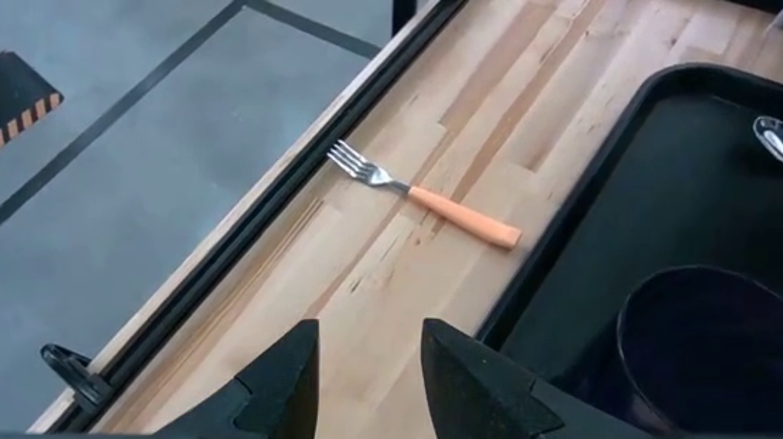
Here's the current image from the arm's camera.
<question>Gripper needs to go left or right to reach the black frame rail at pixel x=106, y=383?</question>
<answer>I'd say left.</answer>
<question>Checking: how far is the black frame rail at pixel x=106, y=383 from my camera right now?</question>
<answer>Estimated at 38.0 cm.</answer>
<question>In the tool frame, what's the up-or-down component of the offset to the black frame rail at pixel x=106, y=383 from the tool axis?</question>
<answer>A correction of 16.9 cm down.</answer>
